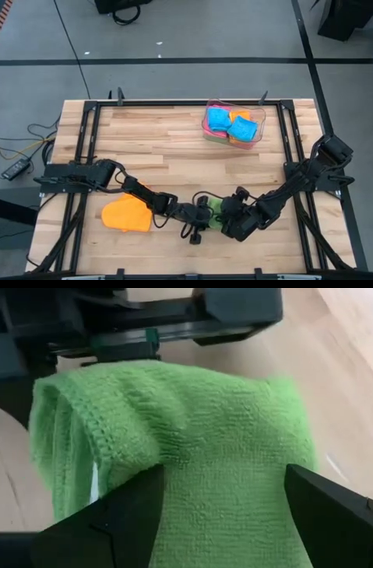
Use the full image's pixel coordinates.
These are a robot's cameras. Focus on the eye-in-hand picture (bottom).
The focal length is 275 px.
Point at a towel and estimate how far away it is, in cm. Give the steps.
Position in the image: (205, 426)
Opposite edges: (39, 469), (314, 469)
Apparent size = 314 - 39 = 275 px
Actual size ≈ 11.4 cm
Depth = focal length × actual size / apparent size = 275 × 11.4 / 275 = 11.4 cm
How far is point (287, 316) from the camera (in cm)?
17.1
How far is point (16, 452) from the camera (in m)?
0.148
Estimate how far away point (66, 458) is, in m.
0.102
